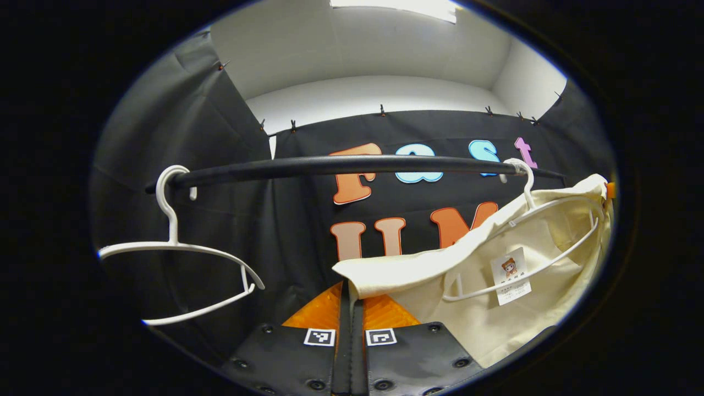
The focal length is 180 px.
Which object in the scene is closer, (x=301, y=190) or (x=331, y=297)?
(x=331, y=297)

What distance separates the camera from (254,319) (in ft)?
1.446

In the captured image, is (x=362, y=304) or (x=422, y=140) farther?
(x=422, y=140)

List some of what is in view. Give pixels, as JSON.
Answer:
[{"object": "thin white wire hanger", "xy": [529, 199]}, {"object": "black horizontal clothes rail", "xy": [352, 163]}, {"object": "collar", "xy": [381, 274]}, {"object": "white sewn-in label", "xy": [510, 275]}]

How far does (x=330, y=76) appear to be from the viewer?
1831 mm

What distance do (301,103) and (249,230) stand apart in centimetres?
184.7

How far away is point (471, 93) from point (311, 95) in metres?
2.230

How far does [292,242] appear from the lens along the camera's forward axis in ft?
2.548

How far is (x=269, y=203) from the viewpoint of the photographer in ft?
2.624

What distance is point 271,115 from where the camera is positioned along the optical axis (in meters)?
1.736

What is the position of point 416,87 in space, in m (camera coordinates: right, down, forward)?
(0.812, -1.606, 1.655)

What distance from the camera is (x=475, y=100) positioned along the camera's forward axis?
155.2 cm

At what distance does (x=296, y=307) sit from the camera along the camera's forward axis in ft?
2.098

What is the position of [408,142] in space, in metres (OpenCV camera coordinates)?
(0.298, -0.348, 0.836)

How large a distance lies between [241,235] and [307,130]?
0.834 metres

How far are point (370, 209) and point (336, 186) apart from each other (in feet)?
0.682

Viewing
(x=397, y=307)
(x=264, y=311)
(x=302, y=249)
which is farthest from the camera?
(x=302, y=249)

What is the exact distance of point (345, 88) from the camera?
1.754 metres
